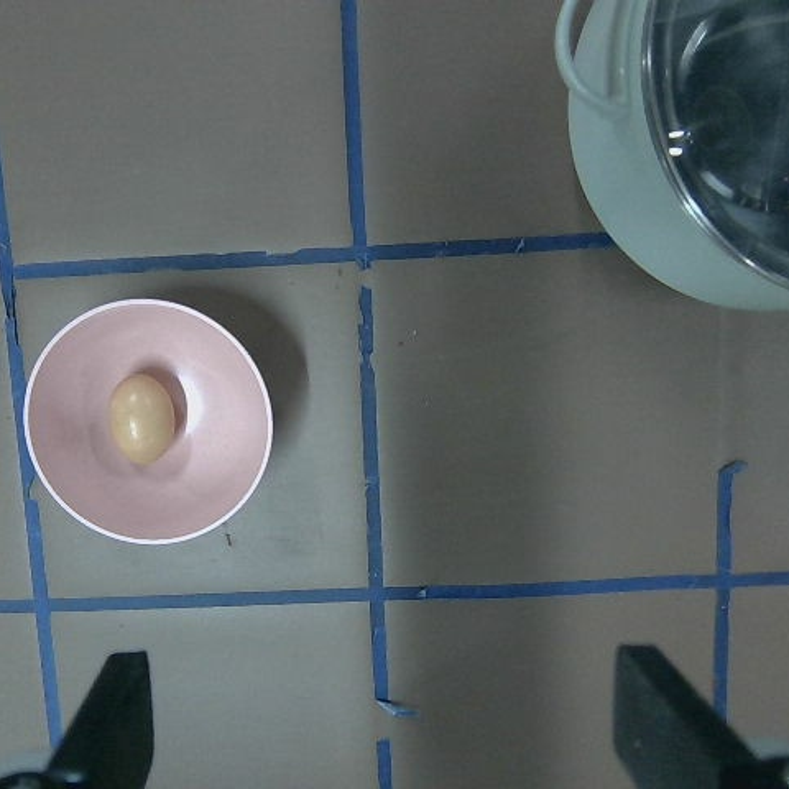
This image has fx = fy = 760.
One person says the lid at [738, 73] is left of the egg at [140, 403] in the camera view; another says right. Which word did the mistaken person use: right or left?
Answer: left
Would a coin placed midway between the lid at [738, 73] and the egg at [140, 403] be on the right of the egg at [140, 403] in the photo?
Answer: yes
